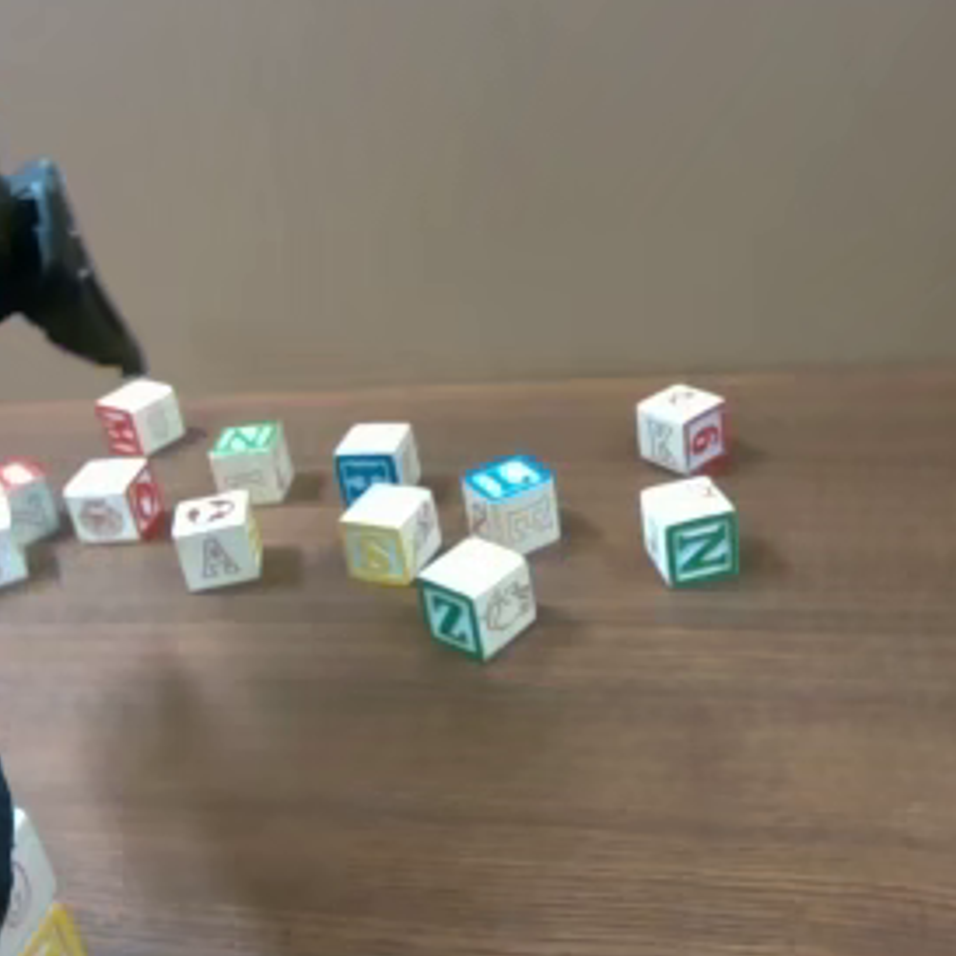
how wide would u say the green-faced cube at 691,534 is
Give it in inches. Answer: 1.4
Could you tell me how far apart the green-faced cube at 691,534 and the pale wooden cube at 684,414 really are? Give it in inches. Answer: 3.5
